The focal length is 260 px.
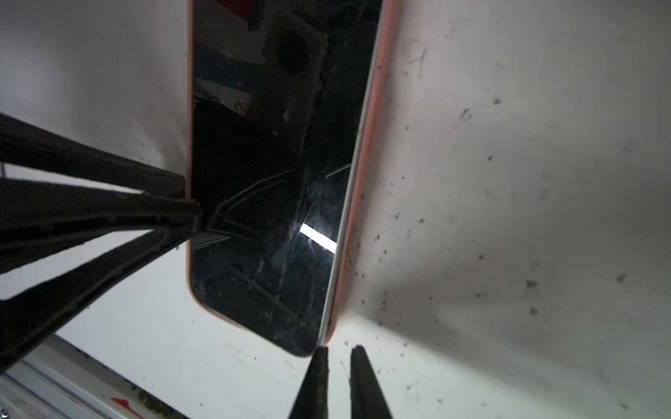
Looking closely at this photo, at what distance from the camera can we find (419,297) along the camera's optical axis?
10.4 cm

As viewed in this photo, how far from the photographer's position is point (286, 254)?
109 mm

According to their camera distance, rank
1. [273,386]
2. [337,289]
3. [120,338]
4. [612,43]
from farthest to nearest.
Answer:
[120,338], [273,386], [337,289], [612,43]

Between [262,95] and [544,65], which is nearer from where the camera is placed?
[544,65]

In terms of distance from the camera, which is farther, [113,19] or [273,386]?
[273,386]

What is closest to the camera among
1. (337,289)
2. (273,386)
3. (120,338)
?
(337,289)

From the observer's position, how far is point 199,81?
0.335 ft

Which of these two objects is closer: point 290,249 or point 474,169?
point 474,169

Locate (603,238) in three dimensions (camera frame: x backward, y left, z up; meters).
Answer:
(-0.081, -0.085, -0.009)

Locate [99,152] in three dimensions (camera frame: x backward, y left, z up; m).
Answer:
(-0.097, 0.086, 0.019)

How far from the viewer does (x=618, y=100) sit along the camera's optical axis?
0.237 feet

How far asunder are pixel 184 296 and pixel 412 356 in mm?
119

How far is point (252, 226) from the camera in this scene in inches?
4.36

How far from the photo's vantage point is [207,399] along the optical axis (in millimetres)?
158

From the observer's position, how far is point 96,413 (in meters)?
0.200

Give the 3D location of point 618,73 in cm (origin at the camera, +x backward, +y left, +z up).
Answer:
(-7.1, -7.8, 3.5)

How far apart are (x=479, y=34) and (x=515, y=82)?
0.67 inches

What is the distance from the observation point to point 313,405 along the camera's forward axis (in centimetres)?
6.7

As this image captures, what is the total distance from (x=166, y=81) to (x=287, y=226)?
7.9 centimetres

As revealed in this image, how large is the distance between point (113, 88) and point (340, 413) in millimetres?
181

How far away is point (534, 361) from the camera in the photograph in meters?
0.097

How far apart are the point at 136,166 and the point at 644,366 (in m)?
0.194

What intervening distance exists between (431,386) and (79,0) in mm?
219
